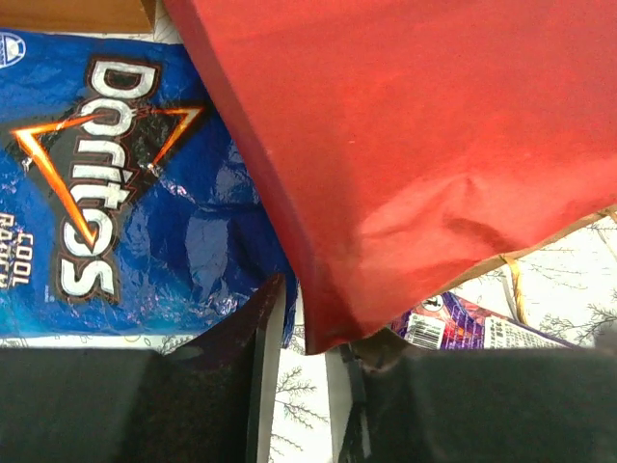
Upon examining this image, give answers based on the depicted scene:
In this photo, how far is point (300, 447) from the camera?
0.196 metres

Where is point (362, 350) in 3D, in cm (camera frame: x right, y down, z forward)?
(1.1, 2.4, 7.8)

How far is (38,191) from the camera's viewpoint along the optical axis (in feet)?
0.601

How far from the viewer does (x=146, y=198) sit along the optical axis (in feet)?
0.631

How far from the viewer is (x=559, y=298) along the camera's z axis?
22.7 cm

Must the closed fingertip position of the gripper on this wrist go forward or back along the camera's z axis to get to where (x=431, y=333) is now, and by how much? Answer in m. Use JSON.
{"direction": "forward", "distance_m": 0.041}

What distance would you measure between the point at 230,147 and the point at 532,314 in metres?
0.205

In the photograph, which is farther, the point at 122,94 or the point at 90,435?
the point at 122,94

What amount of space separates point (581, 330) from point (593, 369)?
0.239 m

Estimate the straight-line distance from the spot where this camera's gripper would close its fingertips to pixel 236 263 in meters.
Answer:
0.054

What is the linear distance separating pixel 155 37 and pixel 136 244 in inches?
5.83

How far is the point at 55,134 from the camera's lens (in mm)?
189

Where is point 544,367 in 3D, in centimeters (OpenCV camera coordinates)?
(2.1, 1.2, 3.3)

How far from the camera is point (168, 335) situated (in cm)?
19.1

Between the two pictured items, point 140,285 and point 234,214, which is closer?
point 140,285

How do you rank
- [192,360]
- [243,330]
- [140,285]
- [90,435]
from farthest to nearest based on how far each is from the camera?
[140,285]
[243,330]
[192,360]
[90,435]

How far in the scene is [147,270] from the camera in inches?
7.11

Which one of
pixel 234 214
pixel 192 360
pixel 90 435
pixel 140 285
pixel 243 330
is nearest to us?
pixel 90 435

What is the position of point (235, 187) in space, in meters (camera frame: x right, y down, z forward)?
(-0.042, -0.027, 0.209)

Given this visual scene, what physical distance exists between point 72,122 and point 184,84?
63mm

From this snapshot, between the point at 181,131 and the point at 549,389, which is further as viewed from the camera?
the point at 181,131

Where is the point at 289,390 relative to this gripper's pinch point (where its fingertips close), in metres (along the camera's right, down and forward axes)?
(-0.008, 0.064, 0.053)

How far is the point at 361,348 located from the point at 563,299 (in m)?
0.207

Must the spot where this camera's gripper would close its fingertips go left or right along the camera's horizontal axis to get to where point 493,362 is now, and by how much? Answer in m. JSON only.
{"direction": "right", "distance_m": 0.020}

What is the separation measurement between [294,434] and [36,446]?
19.0cm

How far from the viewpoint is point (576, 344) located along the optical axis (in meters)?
0.221

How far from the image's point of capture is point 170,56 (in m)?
0.221
